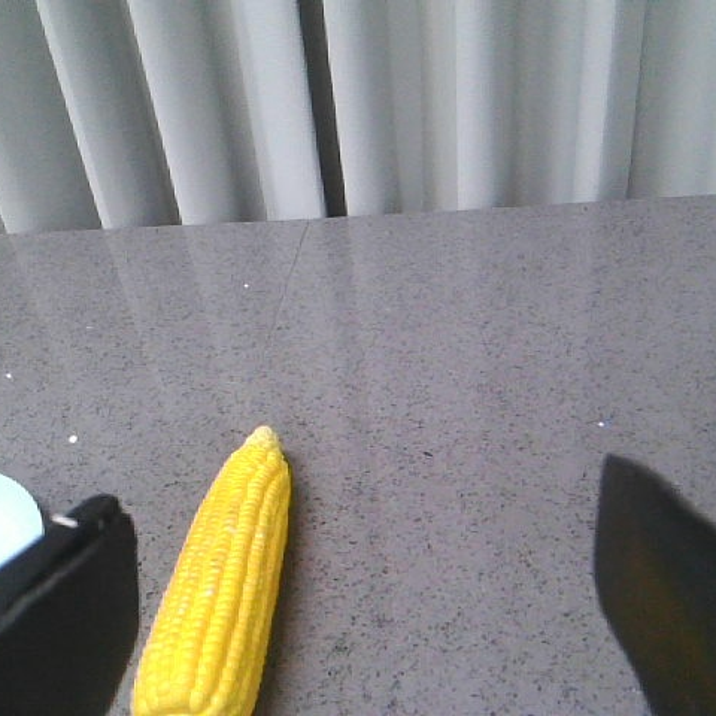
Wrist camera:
Q: Tell me if the corn is on the right or left side of the gripper as shown in the photo.
A: left
Q: moving the gripper 0.2 m forward: do the fingertips end up short of the corn?
A: no
Q: Which vertical direction in the image leads the gripper toward the corn?
A: down
